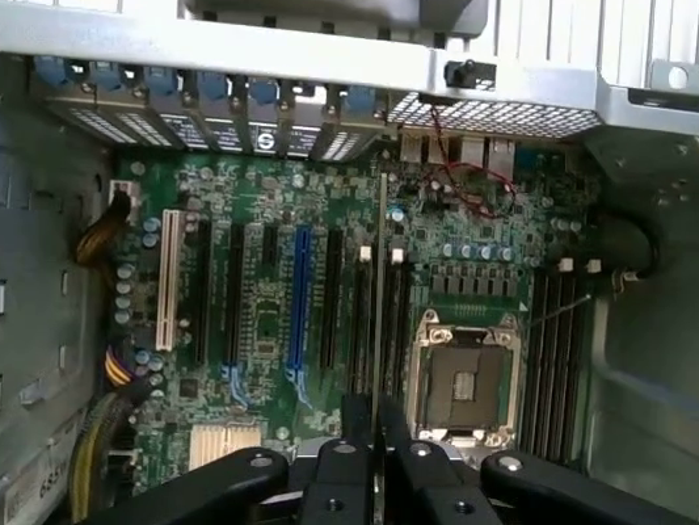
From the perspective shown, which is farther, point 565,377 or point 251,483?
point 565,377

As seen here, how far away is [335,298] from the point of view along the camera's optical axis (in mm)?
333

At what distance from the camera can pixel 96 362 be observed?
31.4cm

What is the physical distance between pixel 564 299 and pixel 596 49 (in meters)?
0.186

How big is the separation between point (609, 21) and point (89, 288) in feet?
1.321

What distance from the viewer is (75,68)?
20.4 cm

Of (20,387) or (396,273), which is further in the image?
(396,273)

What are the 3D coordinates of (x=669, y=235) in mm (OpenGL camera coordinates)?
(186, 16, -306)

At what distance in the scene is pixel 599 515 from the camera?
0.085 metres

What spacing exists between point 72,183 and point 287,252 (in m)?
0.131

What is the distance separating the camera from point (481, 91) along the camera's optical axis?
0.192m

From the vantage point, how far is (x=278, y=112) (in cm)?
22.3

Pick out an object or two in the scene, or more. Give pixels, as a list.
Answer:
- ram [380, 297]

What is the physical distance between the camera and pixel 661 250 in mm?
314

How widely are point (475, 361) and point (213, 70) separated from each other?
26.1 cm

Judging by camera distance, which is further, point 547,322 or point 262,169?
point 547,322

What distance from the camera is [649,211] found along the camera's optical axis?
32.1 centimetres

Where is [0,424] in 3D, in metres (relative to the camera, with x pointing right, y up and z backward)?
(-0.142, -0.066, -0.203)
